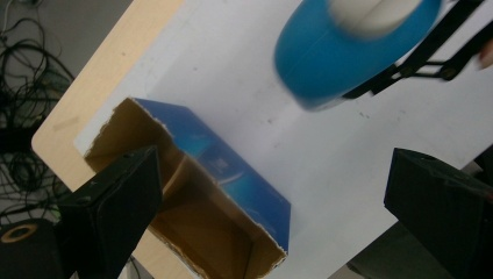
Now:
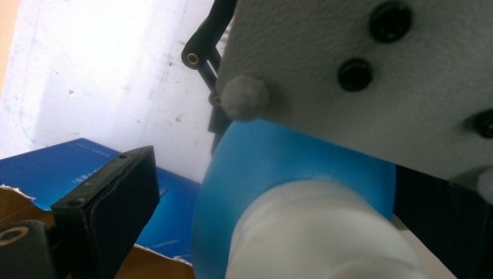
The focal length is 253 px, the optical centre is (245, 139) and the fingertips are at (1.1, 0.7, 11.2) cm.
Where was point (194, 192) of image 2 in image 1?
[263, 186]
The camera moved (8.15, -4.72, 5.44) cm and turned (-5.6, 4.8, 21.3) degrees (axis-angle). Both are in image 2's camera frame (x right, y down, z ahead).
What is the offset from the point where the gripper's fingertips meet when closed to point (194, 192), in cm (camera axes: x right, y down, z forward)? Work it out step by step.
Same point in image 1: (263, 186)
Lens distortion: small
Corrected for the turn = (263, 186) rotated by (5.6, -4.8, -21.3) degrees = (253, 155)
Parallax in x = 253 - 194 = 59 px
Pixels from centre = 253 - 245 = 8 px
Depth = (focal length * move right - pixels from centre * move ahead) / parallax = (253 * 8.15 - 8 * 5.44) / 59 = (2061.95 - 43.52) / 59 = 2018.43 / 59 = 34.2 cm
Right of the camera = (x - centre x) * depth / focal length = (194 - 245) * 34.2 / 253 = -6.9 cm
Down from the camera = (y - centre y) * depth / focal length = (192 - 139) * 34.2 / 253 = 7.2 cm
From the fingertips = (right, down, depth) - fingertips = (-6.9, 7.2, 34.2) - (1.1, 0.7, 11.2) = (-8.0, 6.5, 23.0) cm
Between the fingers? no
